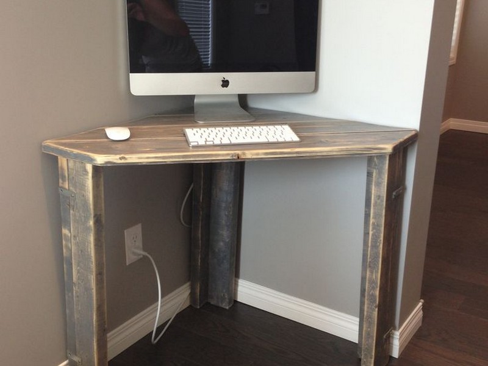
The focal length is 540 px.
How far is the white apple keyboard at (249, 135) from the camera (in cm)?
141.4
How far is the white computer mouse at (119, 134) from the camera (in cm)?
137.3
